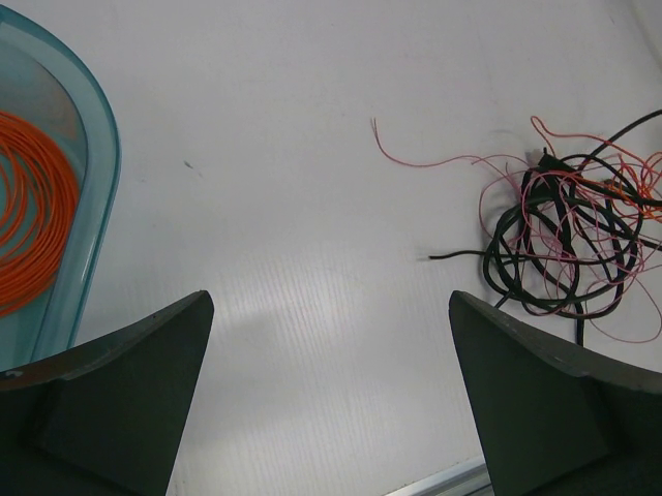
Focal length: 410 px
How far away along the pointing direction is the neat orange coil at (39, 178) from the gripper fingertips, in cm? Just the number.
11.8
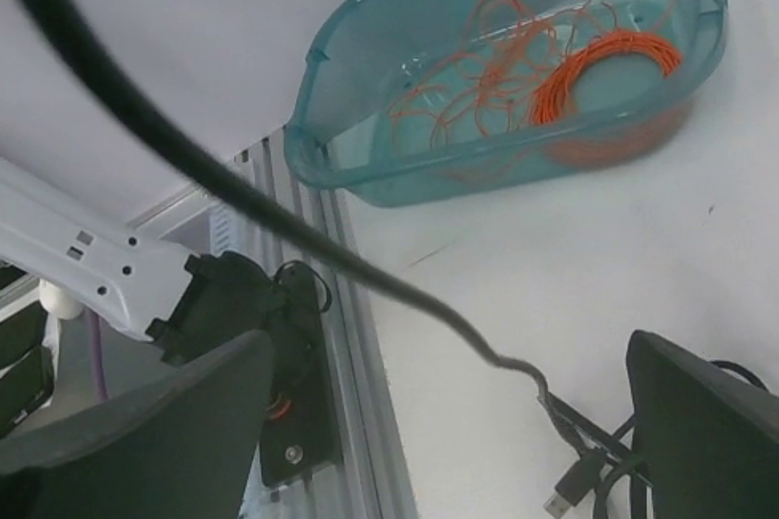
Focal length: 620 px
How far away along the pointing direction is the black USB plug at (579, 483) from the gripper fingertips, in cm? Just the number.
6.6
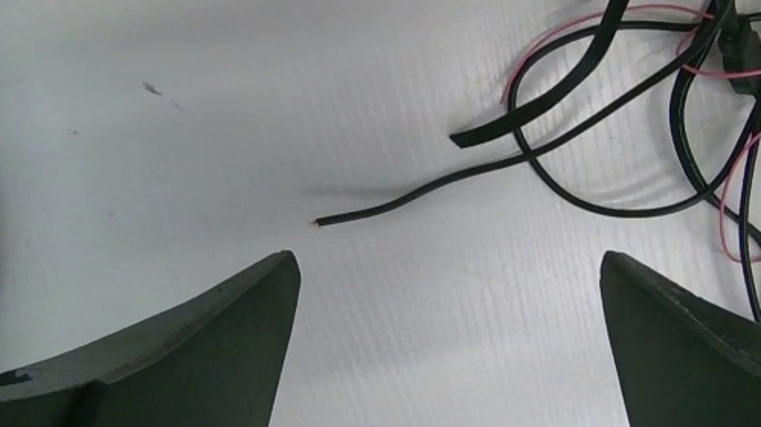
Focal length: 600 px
How far away along the pointing direction is the black plug at (743, 51) from the gripper fingertips, in cm? Just the number.
10.0
